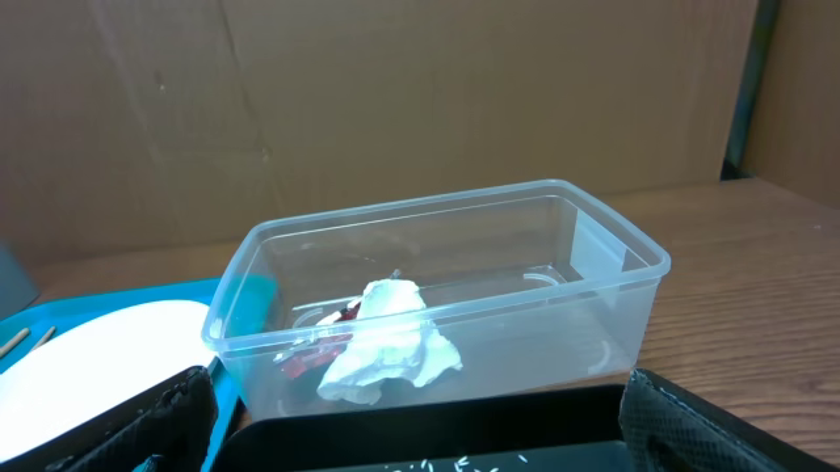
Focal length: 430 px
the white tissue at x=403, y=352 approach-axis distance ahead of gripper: 0.156 m
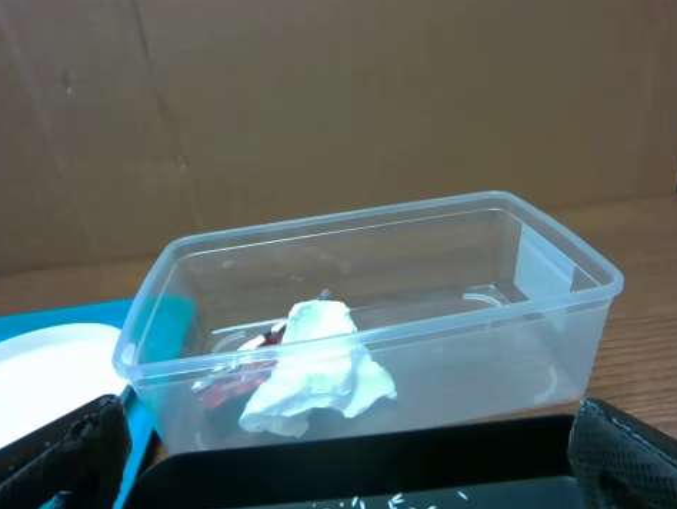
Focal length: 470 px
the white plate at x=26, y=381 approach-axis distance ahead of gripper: 0.238 m
